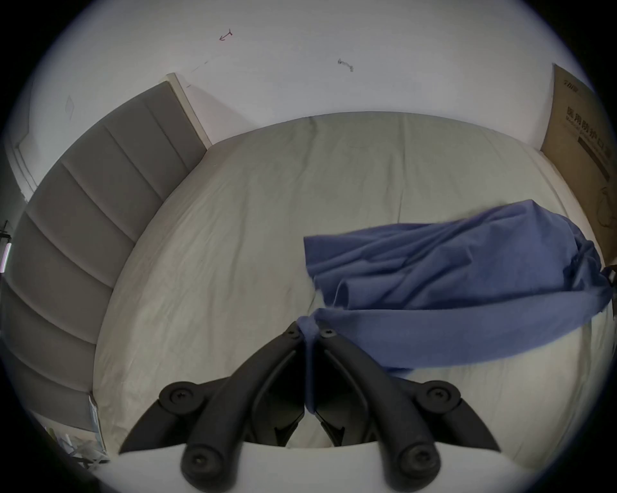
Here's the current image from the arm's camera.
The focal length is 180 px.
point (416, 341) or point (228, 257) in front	Point (416, 341)
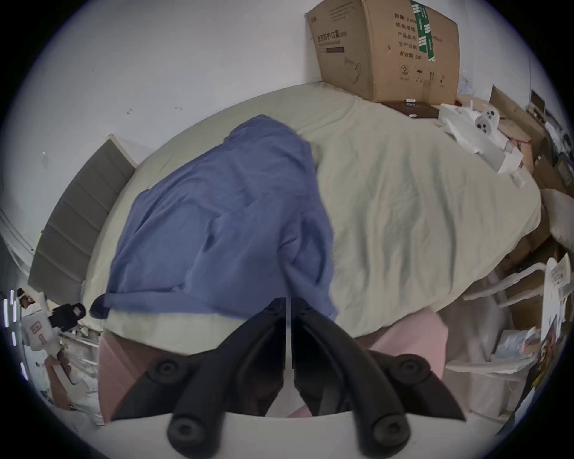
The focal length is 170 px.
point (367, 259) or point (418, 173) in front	Point (367, 259)
